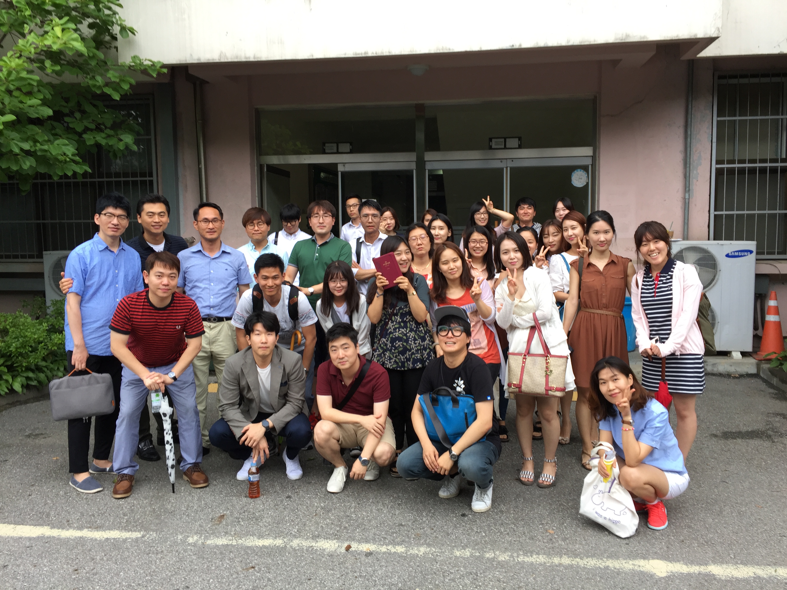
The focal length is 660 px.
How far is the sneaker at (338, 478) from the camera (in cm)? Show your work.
Edges: (342, 465), (333, 493)
Real span across the view ≈ 18.1 cm
Span in the image = √((342 − 333)² + (493 − 465)²) = 29 px
Distance = focal length × real span ÷ span in the image = 660 × 18.1 ÷ 29 = 411.9 cm
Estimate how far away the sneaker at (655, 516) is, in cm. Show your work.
Edges: (657, 500), (657, 530)
Real span across the view ≈ 15.6 cm
Span in the image = 530 − 500 = 30 px
Distance = focal length × real span ÷ span in the image = 660 × 15.6 ÷ 30 = 343.2 cm
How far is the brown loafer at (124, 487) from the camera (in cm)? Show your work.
Edges: (123, 473), (123, 498)
Real span across the view ≈ 14.7 cm
Span in the image = 498 − 473 = 25 px
Distance = focal length × real span ÷ span in the image = 660 × 14.7 ÷ 25 = 388.1 cm
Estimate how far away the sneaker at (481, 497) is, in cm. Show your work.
Edges: (478, 485), (475, 512)
Real span across the view ≈ 15.5 cm
Span in the image = √((478 − 475)² + (512 − 485)²) = 27 px
Distance = focal length × real span ÷ span in the image = 660 × 15.5 ÷ 27 = 378.9 cm
